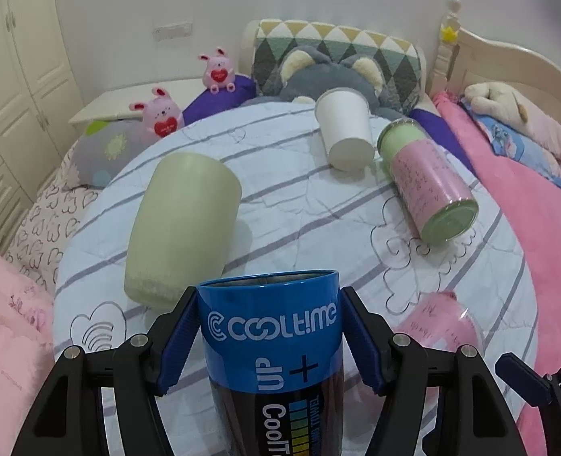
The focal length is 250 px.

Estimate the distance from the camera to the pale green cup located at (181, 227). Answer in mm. 144 mm
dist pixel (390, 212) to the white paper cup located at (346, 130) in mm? 95 mm
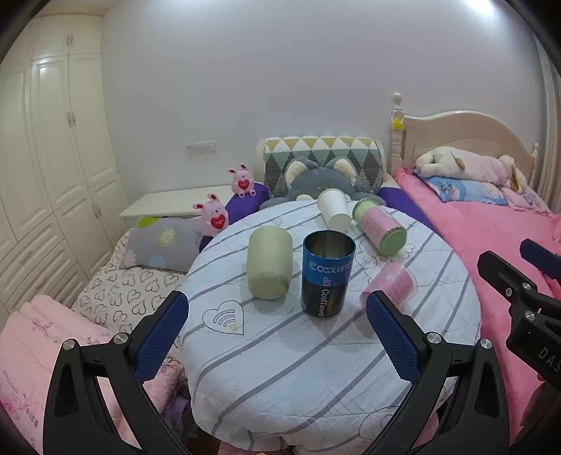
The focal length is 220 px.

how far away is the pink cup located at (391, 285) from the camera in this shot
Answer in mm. 248 mm
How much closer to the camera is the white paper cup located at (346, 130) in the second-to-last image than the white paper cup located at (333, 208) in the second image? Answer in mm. 211 mm
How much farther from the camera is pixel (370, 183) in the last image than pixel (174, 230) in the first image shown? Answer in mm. 926 mm
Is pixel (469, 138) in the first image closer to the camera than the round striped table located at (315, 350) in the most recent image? no
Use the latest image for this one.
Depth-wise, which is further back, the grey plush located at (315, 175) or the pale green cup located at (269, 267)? the grey plush
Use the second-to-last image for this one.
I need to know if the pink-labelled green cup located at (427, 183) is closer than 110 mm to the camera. no
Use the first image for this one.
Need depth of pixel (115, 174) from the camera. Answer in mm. 799 mm
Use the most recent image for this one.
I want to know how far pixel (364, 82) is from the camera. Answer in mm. 958 mm
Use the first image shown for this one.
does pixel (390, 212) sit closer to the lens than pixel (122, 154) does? yes
